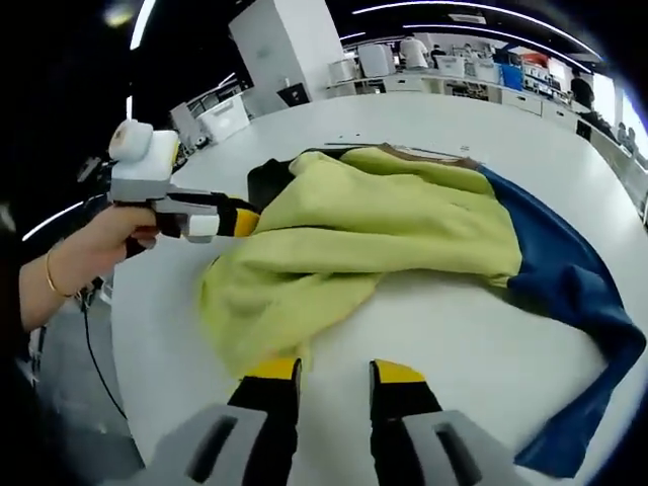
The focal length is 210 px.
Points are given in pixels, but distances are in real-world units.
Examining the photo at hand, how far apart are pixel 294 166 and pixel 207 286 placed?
17.7 centimetres

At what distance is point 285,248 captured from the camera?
0.17 m

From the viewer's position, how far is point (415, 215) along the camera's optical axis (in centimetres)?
16.2

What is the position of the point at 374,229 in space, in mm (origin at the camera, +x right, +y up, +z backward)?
(34, 26, -169)

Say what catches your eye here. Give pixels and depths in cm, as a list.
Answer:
- round white table (446, 344): 11.4 cm

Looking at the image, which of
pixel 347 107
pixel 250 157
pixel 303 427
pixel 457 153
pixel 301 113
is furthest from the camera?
pixel 301 113

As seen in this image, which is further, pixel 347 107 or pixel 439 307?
pixel 347 107

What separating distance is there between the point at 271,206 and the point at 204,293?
11.0 centimetres

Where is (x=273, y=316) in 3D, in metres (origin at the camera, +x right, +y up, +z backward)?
(-0.042, -0.039, -0.144)

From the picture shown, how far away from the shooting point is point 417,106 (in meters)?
0.46

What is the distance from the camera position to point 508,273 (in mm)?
121

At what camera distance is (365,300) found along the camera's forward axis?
14.9 cm

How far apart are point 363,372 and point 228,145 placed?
1.02 meters

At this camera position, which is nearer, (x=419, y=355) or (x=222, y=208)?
(x=419, y=355)

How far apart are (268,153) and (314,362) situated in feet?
1.57

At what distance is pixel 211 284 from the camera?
0.18 metres

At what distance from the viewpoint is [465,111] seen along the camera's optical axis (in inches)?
15.09

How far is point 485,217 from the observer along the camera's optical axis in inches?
6.30
